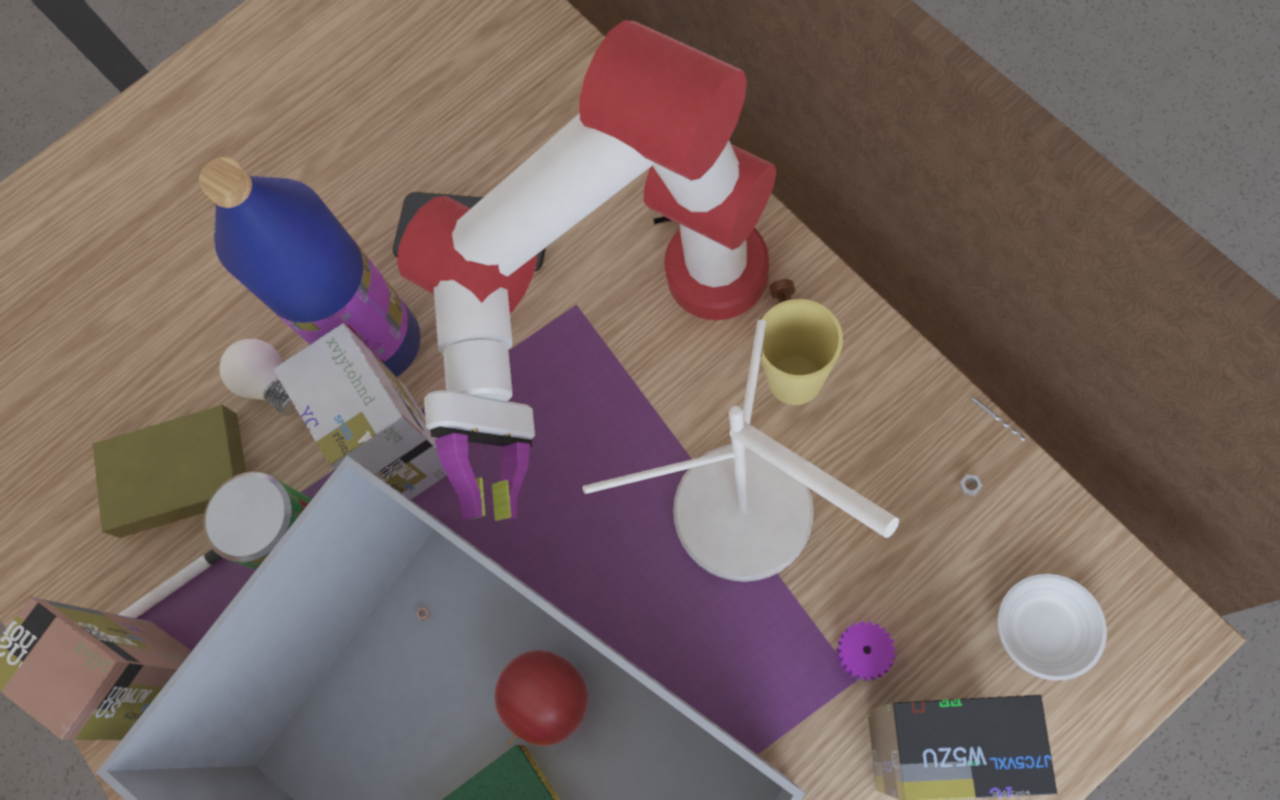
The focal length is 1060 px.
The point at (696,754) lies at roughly 867 mm from the camera.
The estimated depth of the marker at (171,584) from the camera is 951 mm.
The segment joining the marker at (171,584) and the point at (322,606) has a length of 202 mm.
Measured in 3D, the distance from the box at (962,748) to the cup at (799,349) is 357 mm.
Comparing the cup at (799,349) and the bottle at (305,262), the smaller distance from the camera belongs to the bottle.
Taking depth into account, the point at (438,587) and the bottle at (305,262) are 313 mm apart.
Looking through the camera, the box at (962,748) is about 687 mm away.
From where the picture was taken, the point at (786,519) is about 908 mm away.
